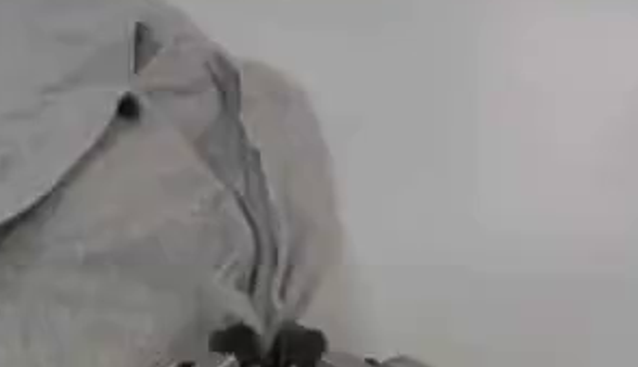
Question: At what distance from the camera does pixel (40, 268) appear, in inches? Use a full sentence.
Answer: In this image, the depth of pixel (40, 268) is roughly 9.3 in.

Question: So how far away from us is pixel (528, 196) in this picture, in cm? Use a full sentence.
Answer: From the viewpoint of this photo, pixel (528, 196) is 31.3 cm away.

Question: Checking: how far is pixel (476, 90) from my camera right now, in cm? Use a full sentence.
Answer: The estimated depth of pixel (476, 90) from the camera is 39.0 cm.

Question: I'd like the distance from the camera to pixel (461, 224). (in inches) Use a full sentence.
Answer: Pixel (461, 224) sits 11.5 in from the camera.

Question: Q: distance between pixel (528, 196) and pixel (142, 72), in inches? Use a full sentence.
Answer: The straight-line distance between pixel (528, 196) and pixel (142, 72) is 7.7 in.

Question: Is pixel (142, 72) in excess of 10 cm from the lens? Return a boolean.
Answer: true

